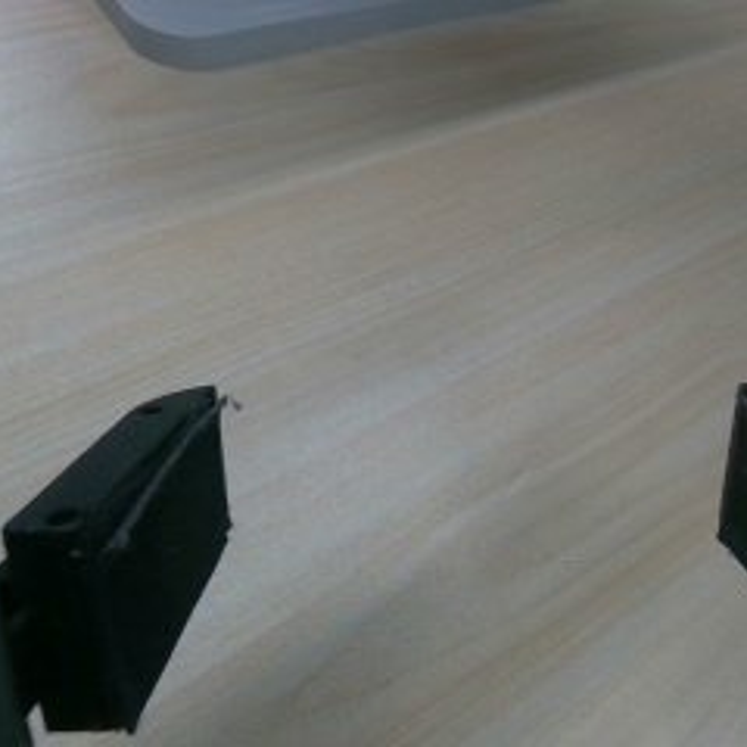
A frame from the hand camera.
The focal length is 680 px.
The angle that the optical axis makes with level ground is 54 degrees.
